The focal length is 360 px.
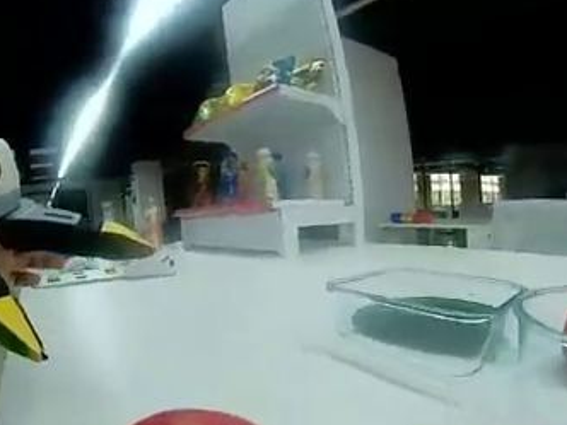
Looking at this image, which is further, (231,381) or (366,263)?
(366,263)

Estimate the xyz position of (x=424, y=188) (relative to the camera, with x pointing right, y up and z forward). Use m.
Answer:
(1.641, 0.311, 3.959)

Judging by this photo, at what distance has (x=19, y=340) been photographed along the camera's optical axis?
0.496 ft

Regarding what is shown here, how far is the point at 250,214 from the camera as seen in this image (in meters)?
1.174

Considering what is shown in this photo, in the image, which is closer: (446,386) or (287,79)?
(446,386)

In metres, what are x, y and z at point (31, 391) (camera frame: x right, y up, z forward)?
(-0.206, -0.149, 0.220)

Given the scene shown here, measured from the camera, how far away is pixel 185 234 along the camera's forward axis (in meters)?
1.549

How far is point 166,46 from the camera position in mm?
3448

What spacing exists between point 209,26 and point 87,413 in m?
3.656

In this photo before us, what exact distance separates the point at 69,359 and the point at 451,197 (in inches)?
158.72

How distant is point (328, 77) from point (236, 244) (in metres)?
0.728

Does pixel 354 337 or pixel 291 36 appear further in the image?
pixel 291 36

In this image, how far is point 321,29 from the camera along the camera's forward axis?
1319 mm

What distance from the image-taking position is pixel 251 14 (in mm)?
1629

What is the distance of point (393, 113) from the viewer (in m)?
3.594

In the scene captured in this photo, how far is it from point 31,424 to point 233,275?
2.067 feet

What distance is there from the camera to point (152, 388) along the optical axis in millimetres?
253
